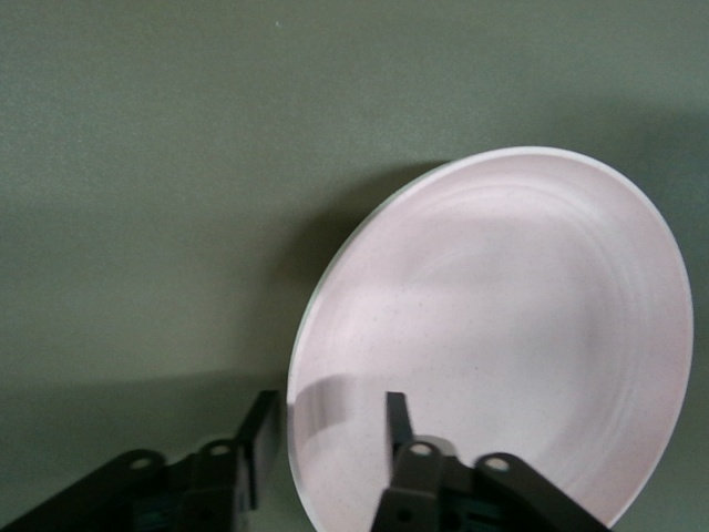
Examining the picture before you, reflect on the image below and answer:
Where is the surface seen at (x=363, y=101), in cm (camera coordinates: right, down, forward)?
(0.2, -6.9, 17.5)

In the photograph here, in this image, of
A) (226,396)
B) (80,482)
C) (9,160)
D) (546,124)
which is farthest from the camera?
(546,124)

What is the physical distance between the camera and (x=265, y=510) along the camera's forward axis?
18.9 centimetres

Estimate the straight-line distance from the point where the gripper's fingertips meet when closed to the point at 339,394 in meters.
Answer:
0.02

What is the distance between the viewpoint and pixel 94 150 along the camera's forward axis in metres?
0.15

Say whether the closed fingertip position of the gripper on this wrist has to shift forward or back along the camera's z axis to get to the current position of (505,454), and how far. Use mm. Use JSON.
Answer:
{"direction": "back", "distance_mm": 51}

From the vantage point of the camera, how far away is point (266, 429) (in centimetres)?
14.0

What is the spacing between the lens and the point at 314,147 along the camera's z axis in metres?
0.17

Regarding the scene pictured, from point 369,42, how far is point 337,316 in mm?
110

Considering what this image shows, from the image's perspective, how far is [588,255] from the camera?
0.632 feet

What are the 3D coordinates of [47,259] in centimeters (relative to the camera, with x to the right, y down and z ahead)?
(-11.1, -0.4, 15.2)

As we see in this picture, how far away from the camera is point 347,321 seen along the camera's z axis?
0.17m

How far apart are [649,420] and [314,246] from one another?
177 millimetres

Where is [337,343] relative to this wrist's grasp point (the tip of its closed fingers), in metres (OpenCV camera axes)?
(0.002, -0.034, 0.007)

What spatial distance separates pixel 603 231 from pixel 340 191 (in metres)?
0.12

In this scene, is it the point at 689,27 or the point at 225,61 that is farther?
the point at 689,27

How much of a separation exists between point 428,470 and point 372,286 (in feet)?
0.25

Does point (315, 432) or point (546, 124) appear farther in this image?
point (546, 124)

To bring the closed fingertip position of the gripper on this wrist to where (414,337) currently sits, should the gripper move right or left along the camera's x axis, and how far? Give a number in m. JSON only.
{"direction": "right", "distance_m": 0.035}

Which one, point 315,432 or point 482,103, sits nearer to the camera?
point 315,432

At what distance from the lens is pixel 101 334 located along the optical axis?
16.2cm

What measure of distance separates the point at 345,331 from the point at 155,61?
0.398 ft

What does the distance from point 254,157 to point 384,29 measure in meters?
0.07

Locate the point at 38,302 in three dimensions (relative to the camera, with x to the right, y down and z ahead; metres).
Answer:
(-0.116, 0.011, 0.154)

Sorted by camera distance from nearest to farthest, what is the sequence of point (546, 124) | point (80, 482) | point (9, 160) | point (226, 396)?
point (80, 482)
point (9, 160)
point (226, 396)
point (546, 124)

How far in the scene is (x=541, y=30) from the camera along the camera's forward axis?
0.19 metres

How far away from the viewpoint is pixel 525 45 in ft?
0.63
